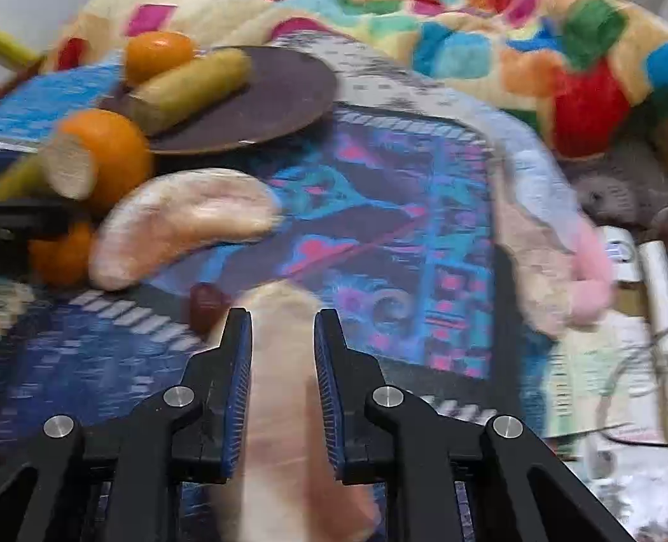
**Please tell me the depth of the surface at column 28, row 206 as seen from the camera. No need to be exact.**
About 13 cm

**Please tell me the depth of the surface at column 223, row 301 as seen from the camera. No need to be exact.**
About 16 cm

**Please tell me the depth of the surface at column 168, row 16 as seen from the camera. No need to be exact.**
About 50 cm

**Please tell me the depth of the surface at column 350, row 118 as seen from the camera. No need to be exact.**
About 28 cm

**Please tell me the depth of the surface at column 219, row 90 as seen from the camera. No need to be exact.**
About 26 cm

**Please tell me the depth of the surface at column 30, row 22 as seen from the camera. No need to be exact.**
About 91 cm

